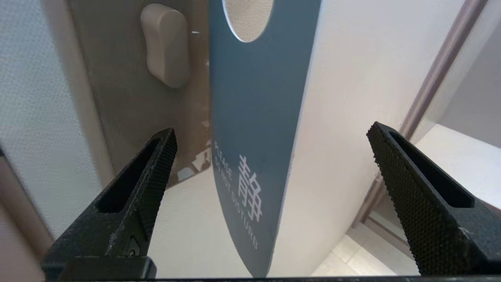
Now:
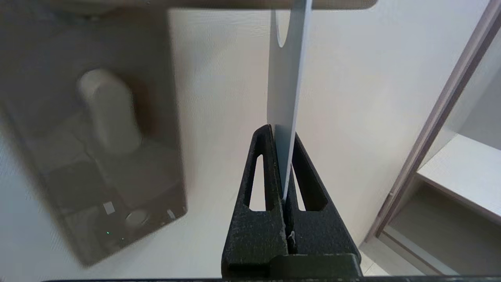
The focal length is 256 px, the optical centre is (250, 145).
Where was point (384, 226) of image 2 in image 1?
[369, 212]
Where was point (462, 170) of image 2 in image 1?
[442, 157]
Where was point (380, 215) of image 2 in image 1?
[366, 200]
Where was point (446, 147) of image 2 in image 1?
[427, 135]
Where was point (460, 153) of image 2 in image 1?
[440, 141]
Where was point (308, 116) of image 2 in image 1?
[311, 89]
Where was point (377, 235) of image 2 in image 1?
[363, 221]
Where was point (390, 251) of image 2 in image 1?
[376, 235]
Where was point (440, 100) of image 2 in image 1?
[424, 88]
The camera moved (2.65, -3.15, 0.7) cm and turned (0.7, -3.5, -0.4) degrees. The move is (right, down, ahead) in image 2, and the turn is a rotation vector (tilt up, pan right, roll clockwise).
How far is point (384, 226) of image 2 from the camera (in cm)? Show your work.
In image 1: (369, 212)
Lens distortion: small
Corrected for the turn = (369, 212) rotated by (-0.7, 3.5, 0.4) degrees = (389, 218)
Shift in y = 218 - 226 = -8 px, too small to triangulate
Estimated depth ~ 106.6 cm
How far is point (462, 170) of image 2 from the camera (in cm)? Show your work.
In image 1: (442, 157)
Lens distortion: small
Corrected for the turn = (442, 157) rotated by (-0.7, 3.5, 0.4) degrees = (468, 162)
Shift in y = 162 - 170 = -8 px, too small to triangulate
Estimated depth ~ 93.3 cm
